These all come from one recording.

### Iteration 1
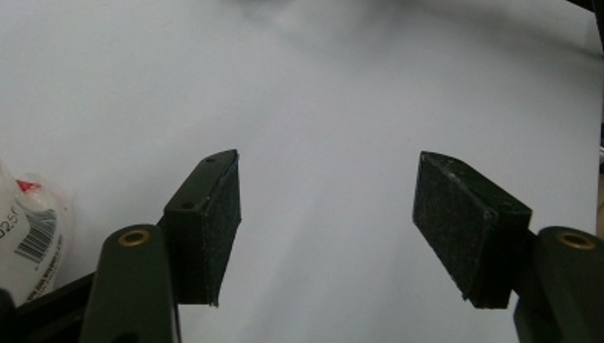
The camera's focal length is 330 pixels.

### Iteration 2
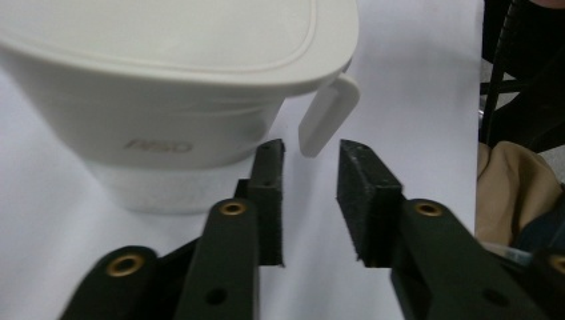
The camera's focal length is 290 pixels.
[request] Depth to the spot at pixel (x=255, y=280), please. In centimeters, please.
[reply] 5.3 cm
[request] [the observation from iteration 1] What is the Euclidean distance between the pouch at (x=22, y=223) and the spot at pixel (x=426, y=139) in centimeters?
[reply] 23.5 cm
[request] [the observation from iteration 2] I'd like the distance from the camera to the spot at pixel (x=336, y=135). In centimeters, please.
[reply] 20.3 cm
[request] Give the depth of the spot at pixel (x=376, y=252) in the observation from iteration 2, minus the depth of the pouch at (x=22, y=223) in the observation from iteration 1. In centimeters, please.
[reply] -3.2 cm
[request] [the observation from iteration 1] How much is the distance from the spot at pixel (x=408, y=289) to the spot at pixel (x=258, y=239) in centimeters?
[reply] 9.0 cm
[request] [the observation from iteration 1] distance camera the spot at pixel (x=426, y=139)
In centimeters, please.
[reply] 24.7 cm
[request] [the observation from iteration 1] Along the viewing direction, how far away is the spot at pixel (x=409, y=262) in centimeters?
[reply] 20.0 cm
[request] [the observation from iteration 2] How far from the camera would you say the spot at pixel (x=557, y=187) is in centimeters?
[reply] 26.1 cm
